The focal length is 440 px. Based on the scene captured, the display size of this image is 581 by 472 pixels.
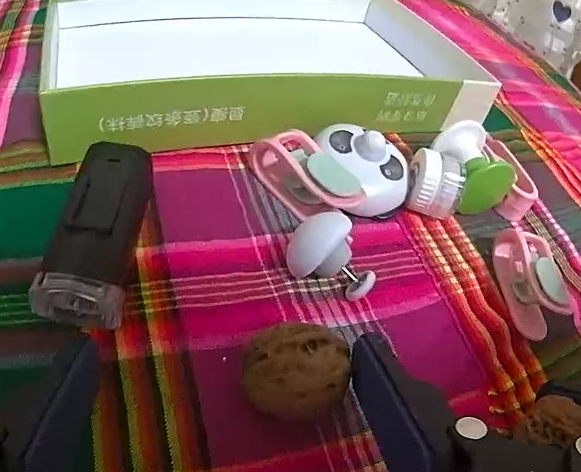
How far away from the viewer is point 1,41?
220mm

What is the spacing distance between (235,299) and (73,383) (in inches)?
2.45

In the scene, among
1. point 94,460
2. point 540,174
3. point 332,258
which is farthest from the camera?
point 540,174

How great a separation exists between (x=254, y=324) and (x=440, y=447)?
0.076 meters

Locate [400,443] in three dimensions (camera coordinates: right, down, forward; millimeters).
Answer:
(24, 43, 83)

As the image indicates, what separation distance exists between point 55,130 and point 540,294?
0.192m

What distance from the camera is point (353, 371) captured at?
4.44 inches

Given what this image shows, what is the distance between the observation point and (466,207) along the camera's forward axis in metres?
0.191

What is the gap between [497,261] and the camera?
176mm

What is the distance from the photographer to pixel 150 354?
0.121 meters

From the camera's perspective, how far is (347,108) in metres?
0.197

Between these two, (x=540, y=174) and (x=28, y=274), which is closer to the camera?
(x=28, y=274)

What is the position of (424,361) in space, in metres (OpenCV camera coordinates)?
(0.047, 0.042, 0.141)

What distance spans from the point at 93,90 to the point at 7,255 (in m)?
0.067

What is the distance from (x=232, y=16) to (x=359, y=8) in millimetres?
107

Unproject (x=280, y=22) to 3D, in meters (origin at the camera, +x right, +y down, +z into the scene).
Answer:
(-0.003, -0.155, 0.293)

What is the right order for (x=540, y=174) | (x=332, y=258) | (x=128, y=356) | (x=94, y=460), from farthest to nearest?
(x=540, y=174)
(x=332, y=258)
(x=128, y=356)
(x=94, y=460)

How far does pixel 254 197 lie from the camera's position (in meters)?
0.173

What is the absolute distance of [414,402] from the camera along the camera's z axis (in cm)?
8.6

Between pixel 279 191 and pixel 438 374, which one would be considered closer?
pixel 438 374

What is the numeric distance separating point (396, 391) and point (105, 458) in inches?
2.99

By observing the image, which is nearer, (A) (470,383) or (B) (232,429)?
(B) (232,429)

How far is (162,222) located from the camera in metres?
0.155
